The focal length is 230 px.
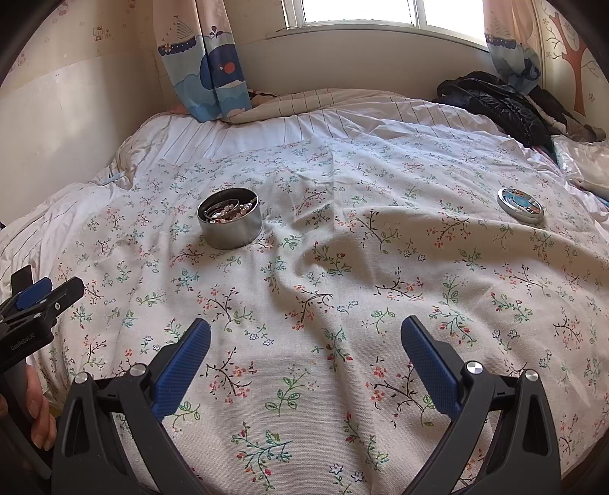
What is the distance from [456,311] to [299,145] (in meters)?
0.55

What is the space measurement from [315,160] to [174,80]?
0.87 m

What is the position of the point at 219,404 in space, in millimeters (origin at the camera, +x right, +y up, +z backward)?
(-70, -122, -154)

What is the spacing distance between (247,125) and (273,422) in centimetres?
97.7

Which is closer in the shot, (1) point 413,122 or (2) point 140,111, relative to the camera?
(1) point 413,122

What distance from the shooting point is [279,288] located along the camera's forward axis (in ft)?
0.83

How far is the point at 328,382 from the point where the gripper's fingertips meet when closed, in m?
0.07

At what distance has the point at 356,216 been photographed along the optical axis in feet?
0.93

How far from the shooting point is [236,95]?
81.9 cm

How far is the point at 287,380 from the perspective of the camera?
0.17 m

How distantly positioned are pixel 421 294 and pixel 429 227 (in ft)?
0.27

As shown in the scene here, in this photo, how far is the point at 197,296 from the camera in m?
0.26

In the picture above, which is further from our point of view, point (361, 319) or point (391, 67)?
point (391, 67)

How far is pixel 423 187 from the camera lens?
33.2cm

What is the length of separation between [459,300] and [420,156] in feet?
1.15

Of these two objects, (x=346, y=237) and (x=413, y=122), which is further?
(x=413, y=122)

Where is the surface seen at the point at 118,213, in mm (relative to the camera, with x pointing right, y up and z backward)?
(-451, 103, -425)

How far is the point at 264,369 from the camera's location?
17.8 cm

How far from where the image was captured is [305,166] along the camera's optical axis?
457 millimetres

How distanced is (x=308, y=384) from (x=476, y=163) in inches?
22.04

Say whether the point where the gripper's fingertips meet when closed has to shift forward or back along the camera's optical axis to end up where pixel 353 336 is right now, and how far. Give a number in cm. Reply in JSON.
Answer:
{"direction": "forward", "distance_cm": 5.9}

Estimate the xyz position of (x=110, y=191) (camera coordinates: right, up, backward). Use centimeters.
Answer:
(-58.6, 19.3, -50.0)

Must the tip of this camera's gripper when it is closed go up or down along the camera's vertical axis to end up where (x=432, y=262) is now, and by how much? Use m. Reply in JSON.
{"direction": "up", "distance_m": 0.029}

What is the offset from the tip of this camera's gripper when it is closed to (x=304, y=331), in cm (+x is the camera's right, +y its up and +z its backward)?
(-0.2, -3.3, -7.8)

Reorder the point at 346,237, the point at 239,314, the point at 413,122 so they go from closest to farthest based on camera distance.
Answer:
the point at 239,314 < the point at 346,237 < the point at 413,122

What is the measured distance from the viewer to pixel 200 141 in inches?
28.88

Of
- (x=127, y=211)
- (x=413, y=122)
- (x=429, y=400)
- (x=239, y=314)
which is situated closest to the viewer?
(x=429, y=400)
